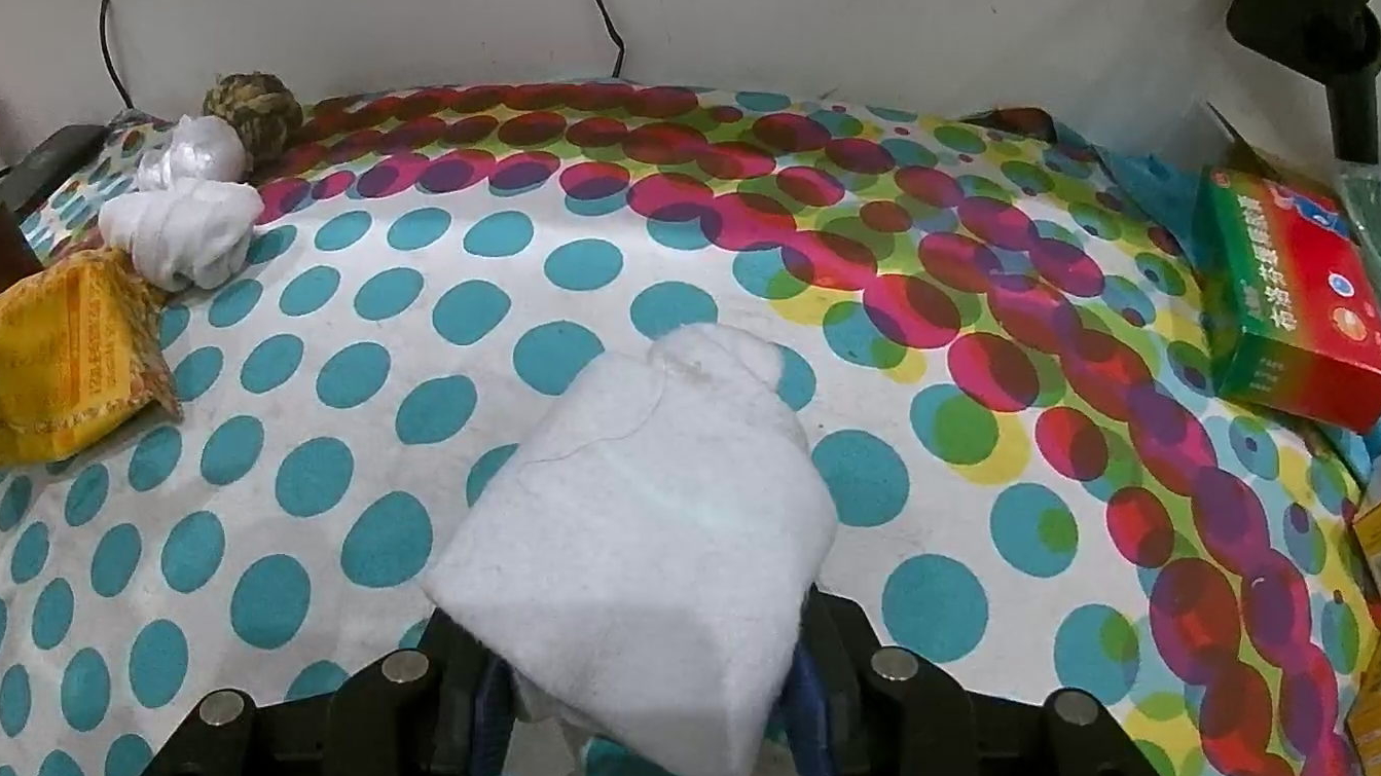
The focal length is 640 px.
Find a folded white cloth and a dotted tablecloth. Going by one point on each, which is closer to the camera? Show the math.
Folded white cloth: at (648, 541), depth: about 8.2 cm
Dotted tablecloth: at (339, 407), depth: about 16.3 cm
Depths: 8.2 < 16.3
Closer to the camera: folded white cloth
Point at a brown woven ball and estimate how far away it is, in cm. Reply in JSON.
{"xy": [252, 106], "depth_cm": 23.2}
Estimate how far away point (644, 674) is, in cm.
7.4
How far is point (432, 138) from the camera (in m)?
0.258
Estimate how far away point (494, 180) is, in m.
0.229
